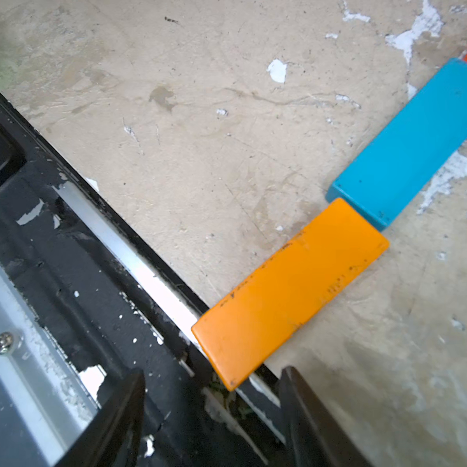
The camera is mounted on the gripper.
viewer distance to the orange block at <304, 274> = 4.4 in
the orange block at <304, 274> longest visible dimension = 3.4 in
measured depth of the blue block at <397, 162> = 4.7 in
